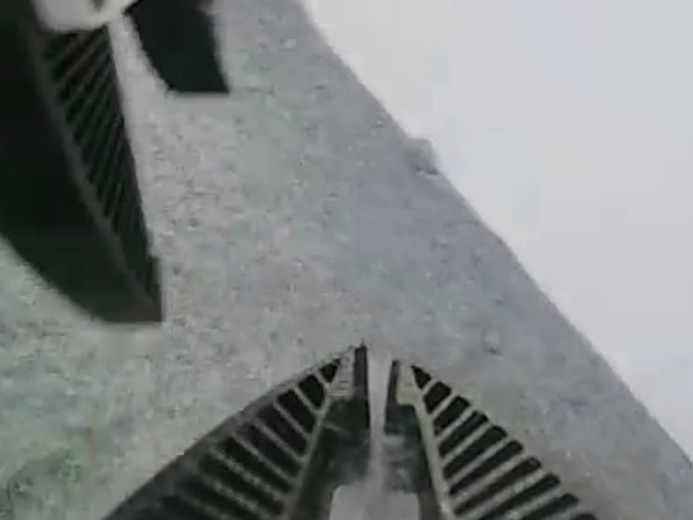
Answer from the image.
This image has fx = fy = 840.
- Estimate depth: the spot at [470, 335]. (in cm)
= 49.4
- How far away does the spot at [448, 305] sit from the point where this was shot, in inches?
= 20.0
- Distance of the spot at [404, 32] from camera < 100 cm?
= yes
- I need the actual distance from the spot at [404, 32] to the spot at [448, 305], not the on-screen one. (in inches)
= 10.4
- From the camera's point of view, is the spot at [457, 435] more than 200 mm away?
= no
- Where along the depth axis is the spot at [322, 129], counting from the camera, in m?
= 0.596
